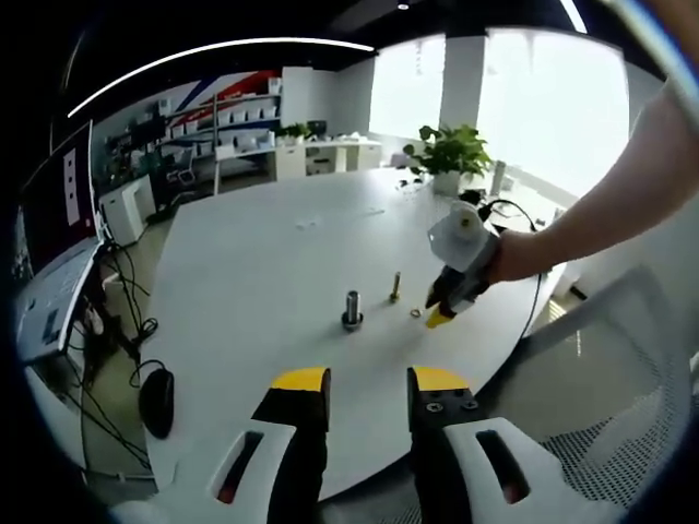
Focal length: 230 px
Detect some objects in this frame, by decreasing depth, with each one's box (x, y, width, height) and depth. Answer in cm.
- white cabinet: [346, 144, 35, 27], 321.7 cm
- green potted plant: [276, 122, 34, 23], 288.6 cm
- mesh office chair: [166, 146, 44, 61], 288.1 cm
- white cabinet: [272, 145, 34, 36], 271.4 cm
- green potted plant: [403, 124, 90, 72], 86.3 cm
- silver metal bolt: [342, 290, 22, 42], 34.3 cm

